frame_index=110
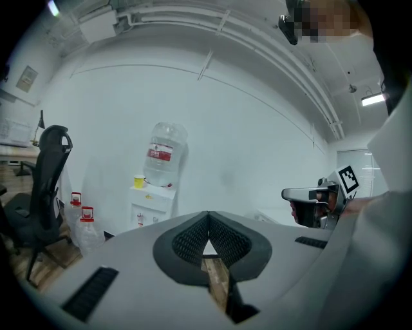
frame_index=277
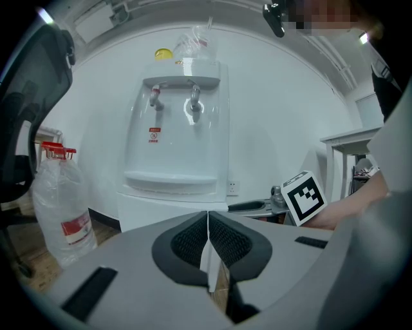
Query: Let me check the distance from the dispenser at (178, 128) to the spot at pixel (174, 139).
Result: From the dispenser at (178, 128) to the spot at pixel (174, 139) it is 33 mm.
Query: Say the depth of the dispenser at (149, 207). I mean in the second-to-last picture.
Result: The camera sees the dispenser at (149, 207) at a depth of 540 mm.
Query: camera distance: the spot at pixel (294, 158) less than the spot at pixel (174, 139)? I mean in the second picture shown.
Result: No.
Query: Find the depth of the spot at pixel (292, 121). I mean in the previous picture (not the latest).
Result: The scene depth at the spot at pixel (292, 121) is 1241 mm.
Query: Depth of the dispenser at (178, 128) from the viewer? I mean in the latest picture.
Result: The dispenser at (178, 128) appears at a camera distance of 253 mm.
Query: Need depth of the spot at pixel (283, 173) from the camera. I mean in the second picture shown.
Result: The distance from the camera to the spot at pixel (283, 173) is 550 mm.
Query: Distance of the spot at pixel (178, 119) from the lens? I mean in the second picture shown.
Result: The scene depth at the spot at pixel (178, 119) is 254 mm.
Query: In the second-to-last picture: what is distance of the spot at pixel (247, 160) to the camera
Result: The distance between the lens and the spot at pixel (247, 160) is 1022 mm.
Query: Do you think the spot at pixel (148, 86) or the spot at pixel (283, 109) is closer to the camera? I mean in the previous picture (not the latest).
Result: Between the spot at pixel (148, 86) and the spot at pixel (283, 109), the lens is nearest to the spot at pixel (148, 86).
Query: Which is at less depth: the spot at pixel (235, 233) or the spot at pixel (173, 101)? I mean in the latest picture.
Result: Weighing the spot at pixel (235, 233) against the spot at pixel (173, 101) for camera distance, the nearer is the spot at pixel (235, 233).
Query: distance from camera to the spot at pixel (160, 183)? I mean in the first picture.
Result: The distance between the lens and the spot at pixel (160, 183) is 641 mm.
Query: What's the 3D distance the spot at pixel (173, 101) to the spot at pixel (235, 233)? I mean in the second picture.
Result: Straight-line distance, the spot at pixel (173, 101) to the spot at pixel (235, 233): 331 mm.
